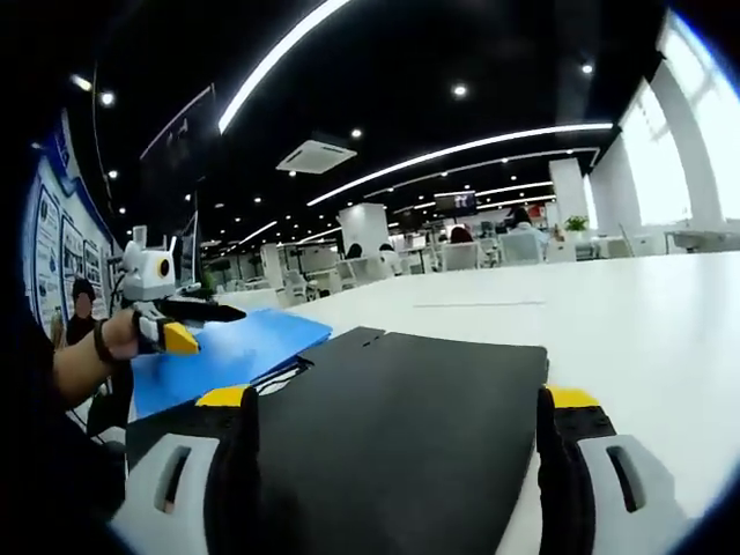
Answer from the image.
### How far is the point at (234, 349) located from the point at (569, 198)? I need it in cm. Answer in JSON.
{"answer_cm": 652.7}

### distance from camera to the point at (553, 278)? I need it in cm. Answer in JSON.
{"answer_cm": 58.1}

### More than 200 cm between the camera and the point at (569, 198)? Answer in JSON.
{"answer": true}

